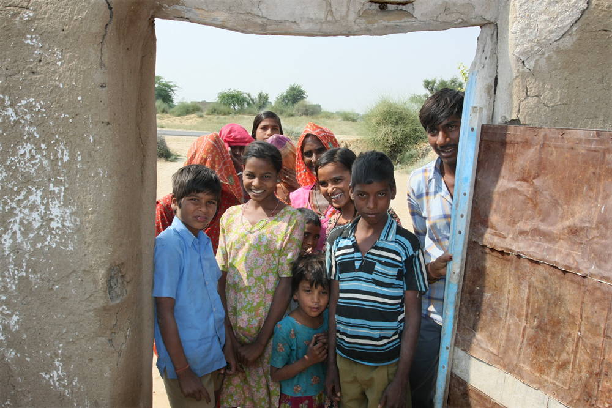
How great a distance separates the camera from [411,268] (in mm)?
2119

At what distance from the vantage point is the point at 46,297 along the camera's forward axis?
1.89 metres

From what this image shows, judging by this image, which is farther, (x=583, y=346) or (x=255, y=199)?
(x=255, y=199)

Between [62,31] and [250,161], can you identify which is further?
[250,161]

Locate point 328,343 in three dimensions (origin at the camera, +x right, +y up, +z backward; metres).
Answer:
(0.11, -0.70, -2.23)

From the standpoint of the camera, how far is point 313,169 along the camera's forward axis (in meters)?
3.39

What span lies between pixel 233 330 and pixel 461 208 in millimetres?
1372

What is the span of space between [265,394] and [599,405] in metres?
1.57

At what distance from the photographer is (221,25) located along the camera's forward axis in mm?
1974

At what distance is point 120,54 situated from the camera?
6.12 ft

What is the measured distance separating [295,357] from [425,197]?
3.60 feet

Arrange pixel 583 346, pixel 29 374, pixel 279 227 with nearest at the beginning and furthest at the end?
pixel 583 346 → pixel 29 374 → pixel 279 227

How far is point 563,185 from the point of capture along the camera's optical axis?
171cm

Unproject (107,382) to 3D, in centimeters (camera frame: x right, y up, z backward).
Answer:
(-87, -78, -196)

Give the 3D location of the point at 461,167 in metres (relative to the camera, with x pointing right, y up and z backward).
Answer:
(0.70, 0.17, -2.03)

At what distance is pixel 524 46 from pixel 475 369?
1429mm

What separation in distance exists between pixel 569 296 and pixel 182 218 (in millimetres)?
1759

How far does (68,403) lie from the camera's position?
6.45 feet

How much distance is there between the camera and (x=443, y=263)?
2129mm

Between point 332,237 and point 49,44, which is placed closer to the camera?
point 49,44

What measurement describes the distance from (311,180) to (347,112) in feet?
101

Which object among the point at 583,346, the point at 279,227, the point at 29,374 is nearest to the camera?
the point at 583,346

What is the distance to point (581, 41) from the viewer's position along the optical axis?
5.88ft
